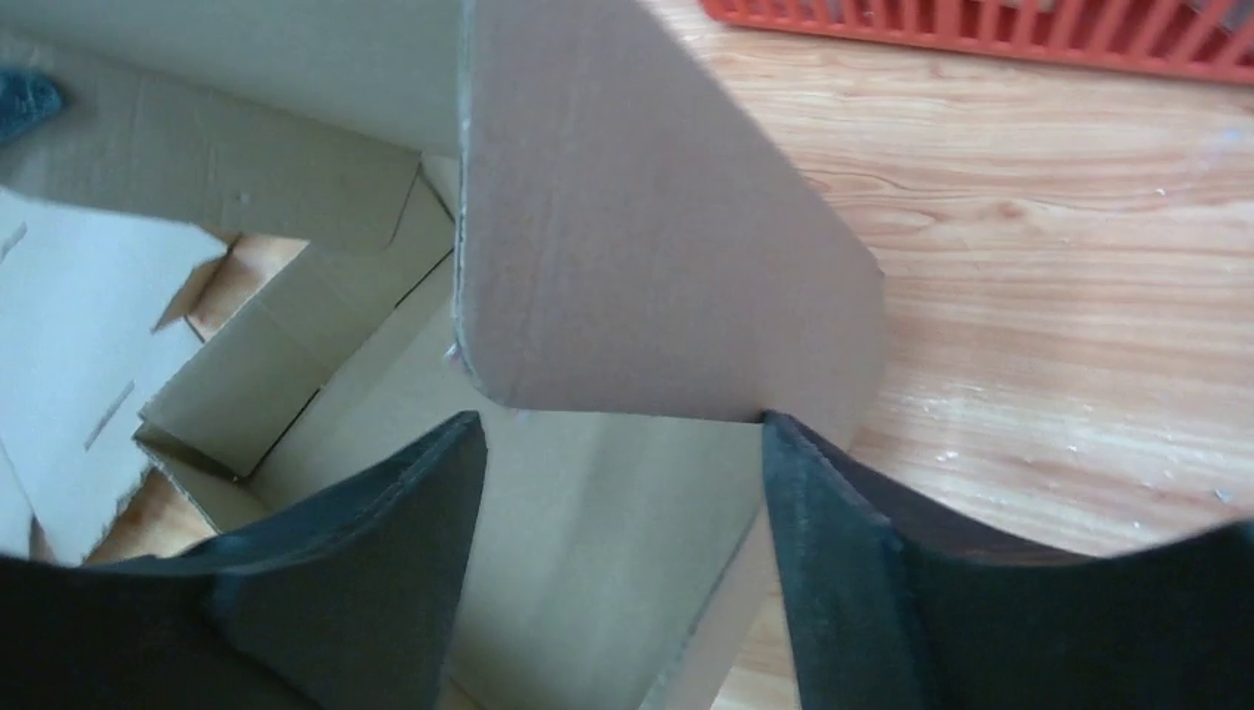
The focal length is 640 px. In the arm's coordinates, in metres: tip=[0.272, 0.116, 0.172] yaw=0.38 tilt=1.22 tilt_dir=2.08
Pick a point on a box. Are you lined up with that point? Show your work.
Box: at (651, 292)
Where the gripper would land if it went straight down: (595, 428)
Offset right in the image ≈ 0.023 m
Offset up in the image ≈ 0.020 m
Image right, in the arm's axes = (cos(yaw), sin(yaw)) = (cos(0.38), sin(0.38)) = (0.929, 0.371)
Image up, in the arm's axes = (-sin(yaw), cos(yaw)) = (-0.371, 0.929)
Move = offset right * image right + offset up * image up = 0.023 * (0.929, 0.371) + 0.020 * (-0.371, 0.929) = (0.014, 0.027) m
Goal = tip + move = (0.272, 0.116) + (0.014, 0.027) = (0.286, 0.143) m
Length of the move = sqrt(0.014^2 + 0.027^2) = 0.030 m
Lined up (within 0.02 m)? 0.030 >= 0.02, so no
